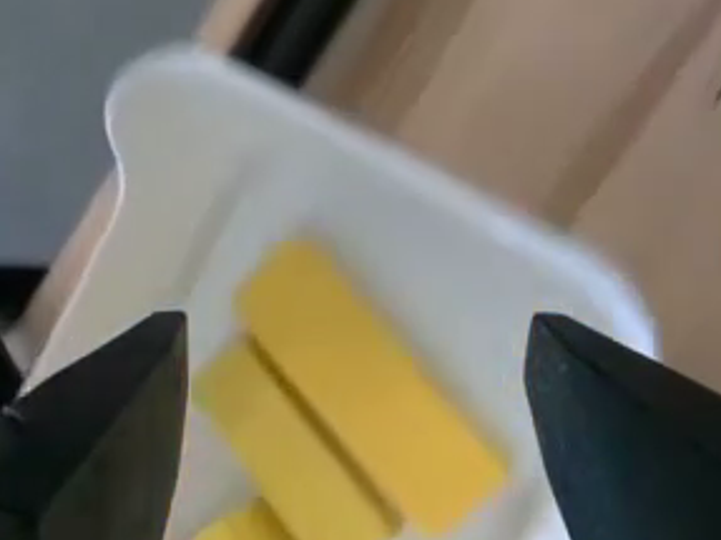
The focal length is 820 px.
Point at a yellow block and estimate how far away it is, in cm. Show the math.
Location: (332, 345)
Endpoints: (263, 262), (470, 511)
Size in the image = √((470 - 263)² + (511 - 262)²) = 324 px
Physical size ≈ 9.2 cm
Depth = focal length · physical size / size in the image = 820 · 9.2 / 324 = 23.3 cm
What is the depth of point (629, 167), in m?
0.228
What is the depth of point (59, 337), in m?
0.228
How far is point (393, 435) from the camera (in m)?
0.228
